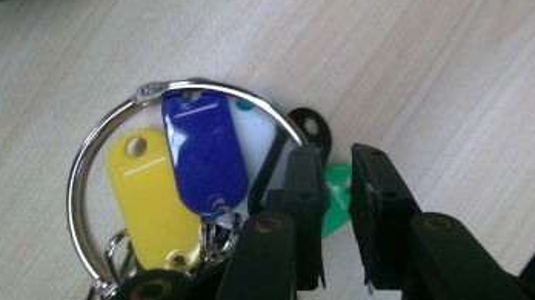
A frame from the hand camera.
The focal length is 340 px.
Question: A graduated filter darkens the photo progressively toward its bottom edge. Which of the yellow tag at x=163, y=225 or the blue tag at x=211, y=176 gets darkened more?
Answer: the yellow tag

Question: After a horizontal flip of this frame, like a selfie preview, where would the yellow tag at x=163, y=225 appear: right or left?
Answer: right

